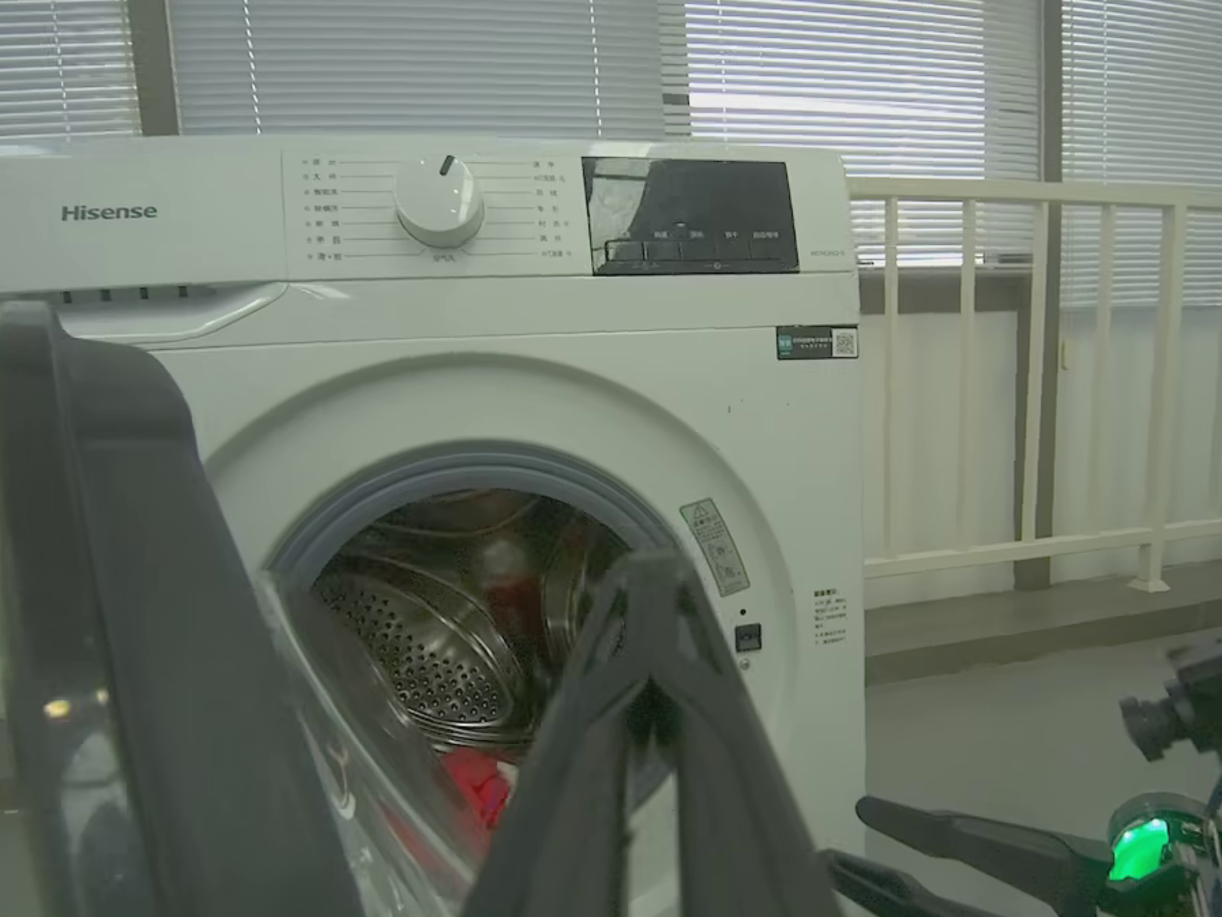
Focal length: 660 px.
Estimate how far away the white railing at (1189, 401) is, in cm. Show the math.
Real size ≈ 90.5 cm
Edge pixels: (1185, 538), (1197, 190)
Apparent size = √((1197 - 1185)² + (538 - 190)²) = 348 px
Depth = focal length · real size / apparent size = 660 · 90.5 / 348 = 171.6 cm
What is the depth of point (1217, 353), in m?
1.73
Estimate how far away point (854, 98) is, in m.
1.57
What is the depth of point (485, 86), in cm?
138.1
